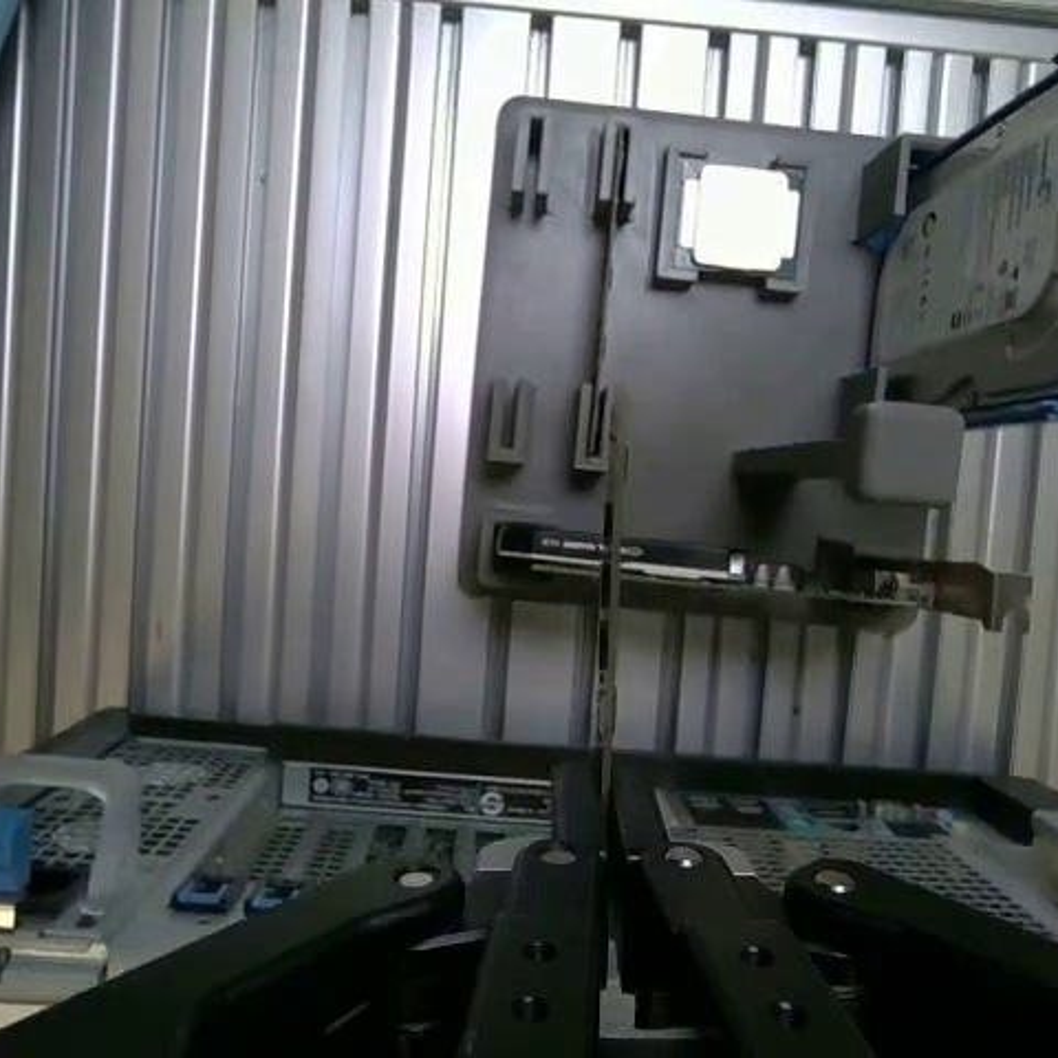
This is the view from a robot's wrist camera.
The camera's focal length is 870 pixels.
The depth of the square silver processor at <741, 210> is 360 mm.
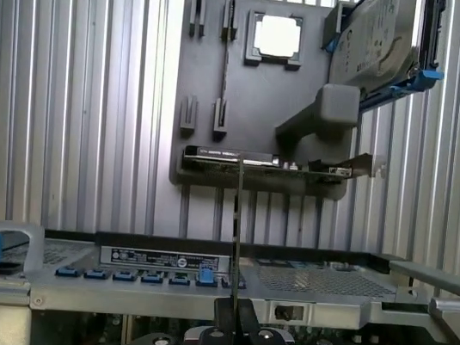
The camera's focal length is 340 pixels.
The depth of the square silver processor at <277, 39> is 365 mm.
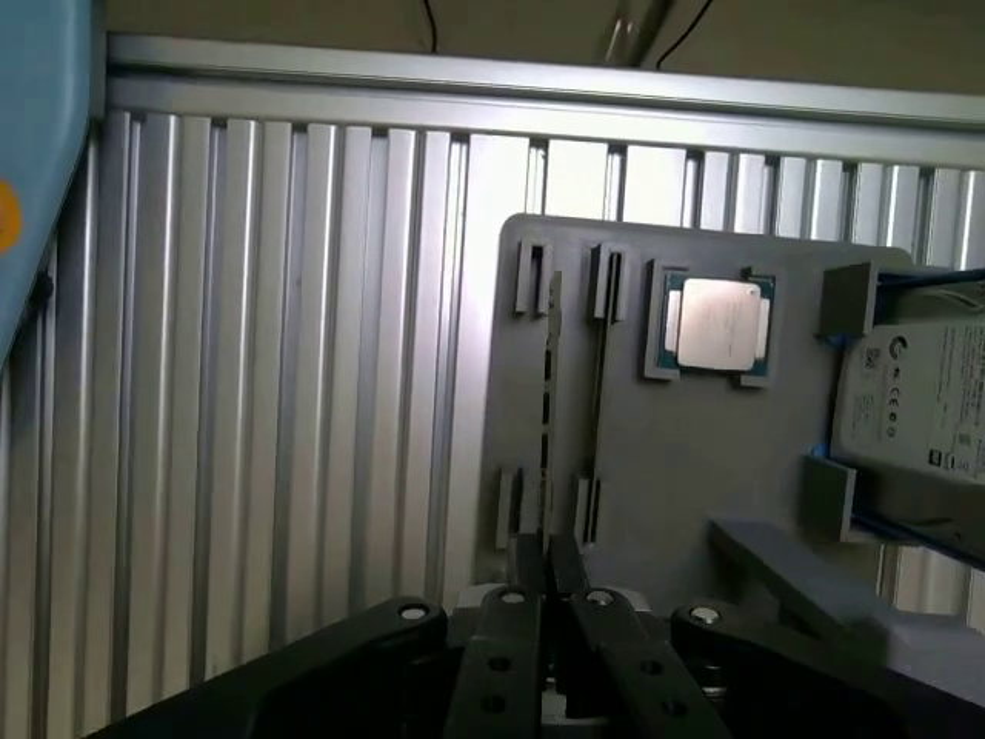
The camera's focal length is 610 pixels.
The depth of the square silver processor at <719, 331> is 283 mm.
